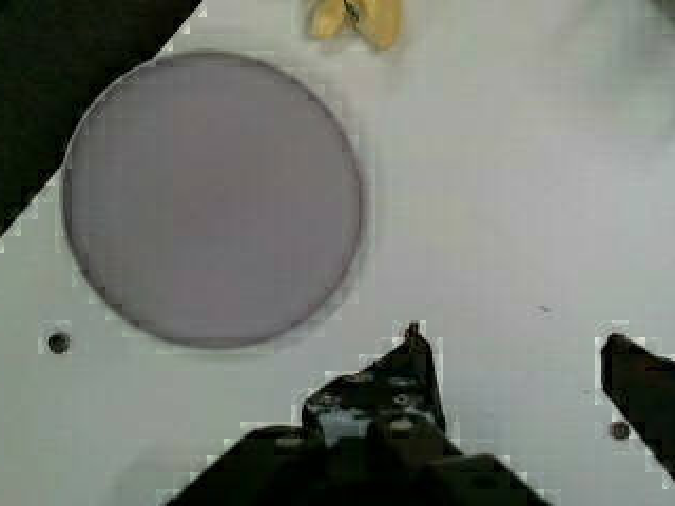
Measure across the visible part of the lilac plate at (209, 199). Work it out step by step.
Actual size ≈ 23.4 cm
Edge pixels: (213, 51), (213, 346)
Size in pixels = 346 - 51 = 295 px
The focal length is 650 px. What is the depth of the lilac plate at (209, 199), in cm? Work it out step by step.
Distance = focal length · actual size / size in pixels = 650 · 23.4 / 295 = 51.6 cm
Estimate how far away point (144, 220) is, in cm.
51.1
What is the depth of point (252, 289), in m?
0.52
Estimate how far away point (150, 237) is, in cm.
51.2
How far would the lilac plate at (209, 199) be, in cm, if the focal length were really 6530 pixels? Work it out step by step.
Distance = focal length · actual size / size in pixels = 6530 · 23.4 / 295 = 518.0 cm
